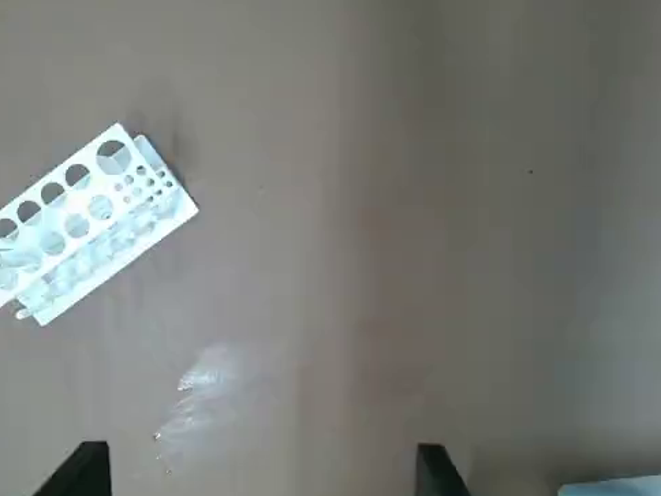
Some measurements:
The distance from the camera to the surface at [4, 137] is 55 cm.
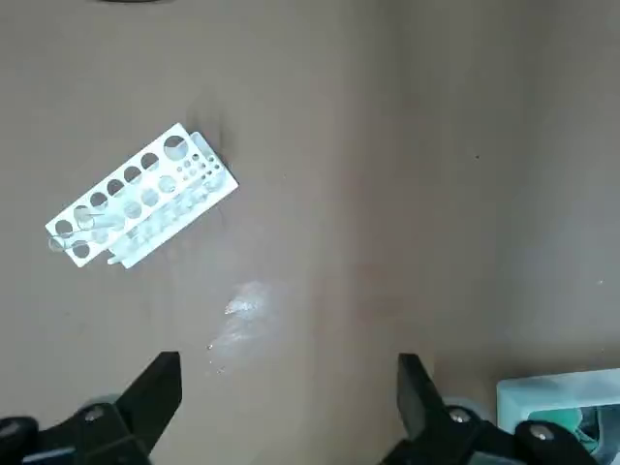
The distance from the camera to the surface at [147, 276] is 59 cm.
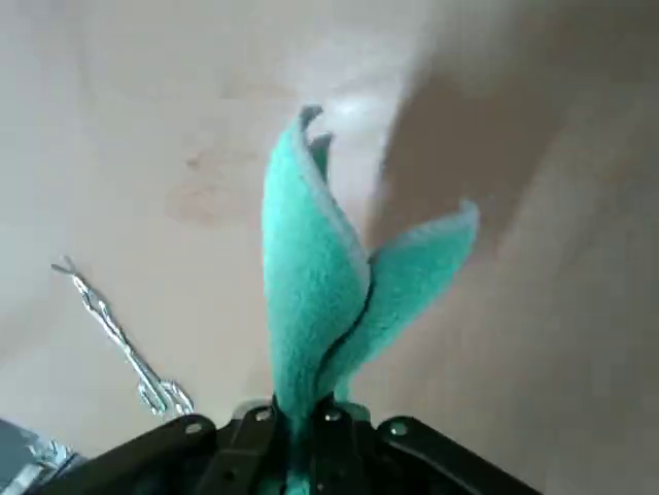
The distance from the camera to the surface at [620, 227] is 27 cm.
